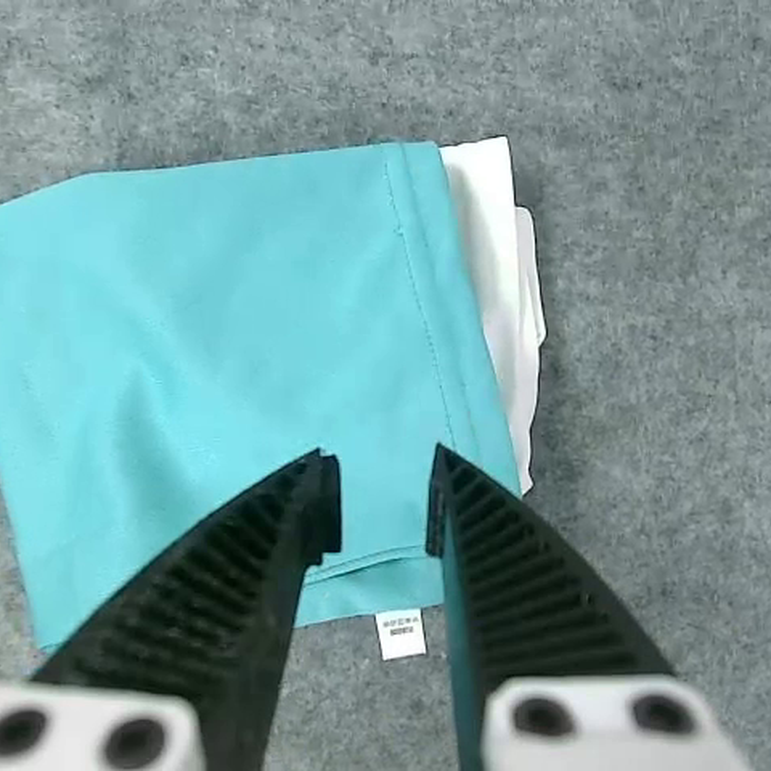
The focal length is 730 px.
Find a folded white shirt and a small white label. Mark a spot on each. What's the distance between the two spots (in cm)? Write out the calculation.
Folded white shirt: at (498, 241), depth: about 24.9 cm
Small white label: at (397, 635), depth: about 22.2 cm
Offset in the image plane: about 13.0 cm
Depth offset = 24.9 - 22.2 = 2.7 cm
Straight-line distance = sqrt(offset in the image plane^2 + depth offset^2) = sqrt(13.0^2 + 2.7^2) = 13.3 cm
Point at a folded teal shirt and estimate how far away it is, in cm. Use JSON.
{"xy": [187, 355], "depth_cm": 22.4}
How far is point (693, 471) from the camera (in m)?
0.290
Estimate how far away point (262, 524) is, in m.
0.112
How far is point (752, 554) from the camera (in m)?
0.293
